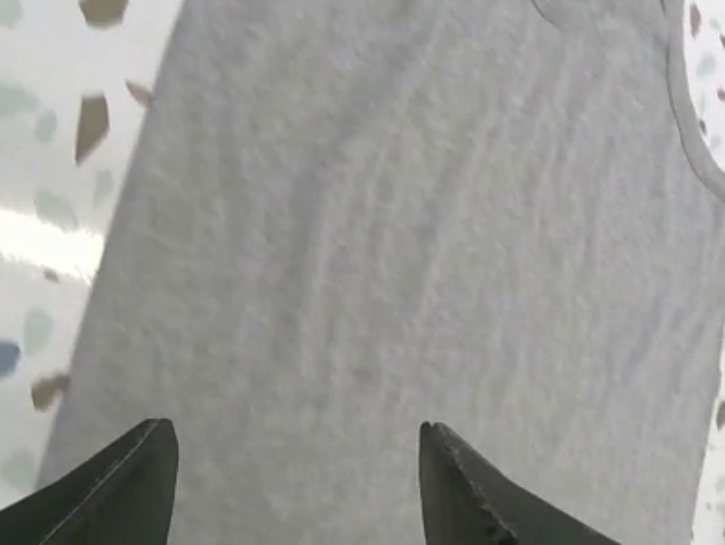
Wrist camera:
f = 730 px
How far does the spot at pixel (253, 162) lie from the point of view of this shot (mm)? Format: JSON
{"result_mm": 303}
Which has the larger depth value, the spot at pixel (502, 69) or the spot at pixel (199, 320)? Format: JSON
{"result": "spot at pixel (502, 69)"}
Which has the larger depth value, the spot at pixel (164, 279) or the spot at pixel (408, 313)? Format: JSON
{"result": "spot at pixel (408, 313)"}
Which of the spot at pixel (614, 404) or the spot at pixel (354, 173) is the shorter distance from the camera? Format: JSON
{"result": "spot at pixel (354, 173)"}
